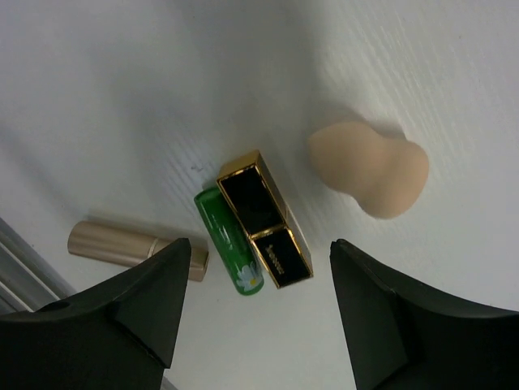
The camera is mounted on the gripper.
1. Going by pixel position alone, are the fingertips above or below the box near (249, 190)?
Below
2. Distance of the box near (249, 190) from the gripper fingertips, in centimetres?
2.8 centimetres
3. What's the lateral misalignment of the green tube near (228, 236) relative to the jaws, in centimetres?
Left: 1.7 centimetres
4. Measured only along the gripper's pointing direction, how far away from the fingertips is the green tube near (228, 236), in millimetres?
18 millimetres
